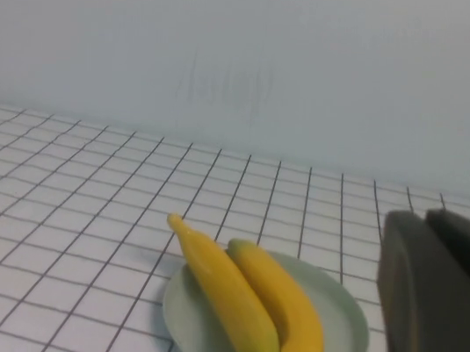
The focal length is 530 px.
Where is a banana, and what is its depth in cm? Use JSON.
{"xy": [247, 323], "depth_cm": 40.2}
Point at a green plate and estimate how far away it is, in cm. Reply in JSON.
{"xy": [192, 323], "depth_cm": 45.3}
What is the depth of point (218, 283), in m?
0.444
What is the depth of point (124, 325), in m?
0.447
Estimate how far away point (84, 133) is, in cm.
78.4
